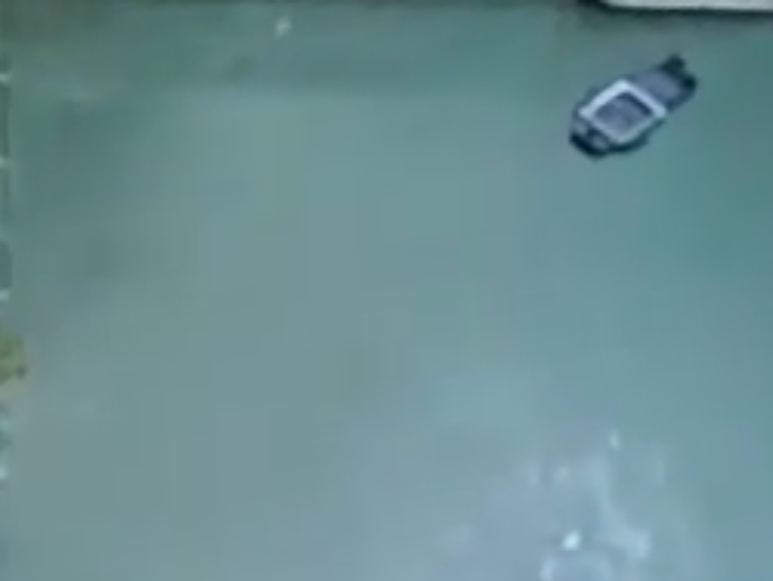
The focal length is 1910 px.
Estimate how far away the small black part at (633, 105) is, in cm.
46.5
